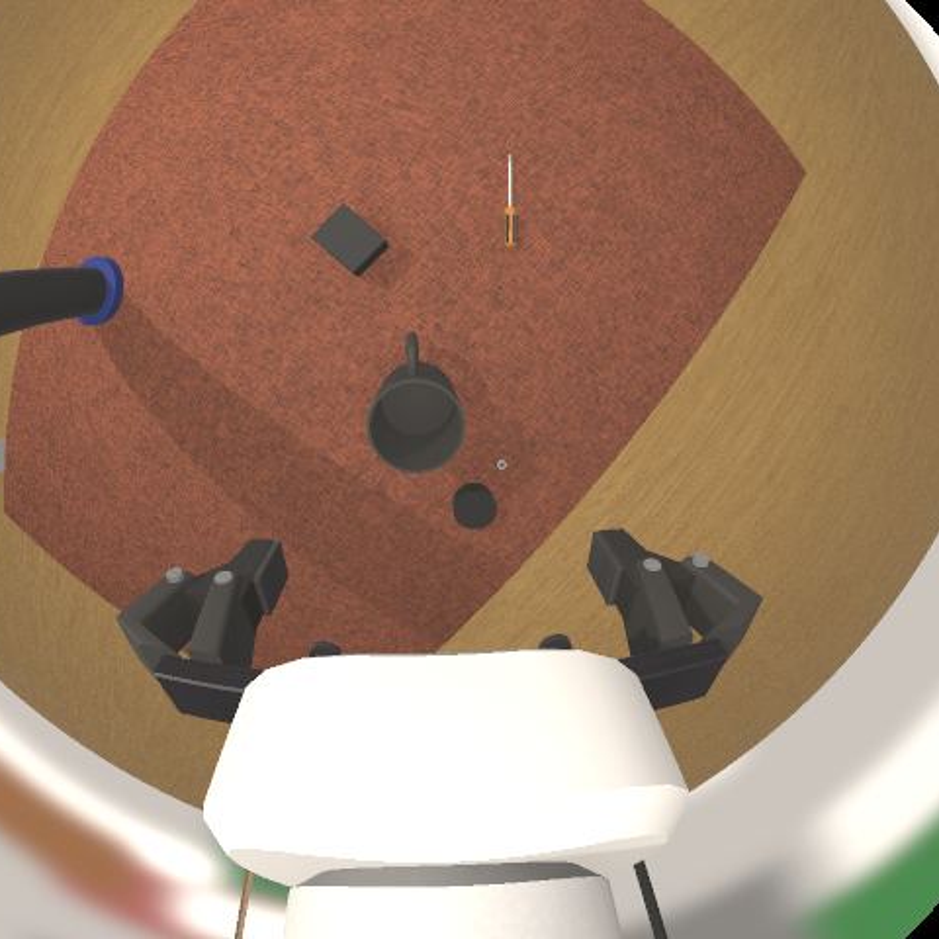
**Please estimate how far the mug at pixel (415,415) lies ahead of the gripper tips along its pointing axis. Use centimetres. Format: JSON**
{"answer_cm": 34.7}

**Based on the hand-eye camera, up or down to aim at the screwdriver at pixel (509,216)? Format: JSON**
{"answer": "up"}

**How far is the cap at pixel (474,505) displaced sideways from the gripper fingers (centimetres)? Format: JSON Count left as positive.**
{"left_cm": -4.8}

**Lateral shift needed to align the end effector with the mug at pixel (415,415) (centimetres)? Format: JSON Positive means left.**
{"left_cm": 1.9}

**How far are the fingers' ends from the block at pixel (351,241) (centimetres)? Format: JSON**
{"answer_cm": 34.1}

**fingertips to the spot at pixel (572,216), full move in tool frame pls
Use centimetres. Format: JSON Positive means left and up and forward.**
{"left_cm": -15.2, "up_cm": 17.5, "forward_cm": 35.4}

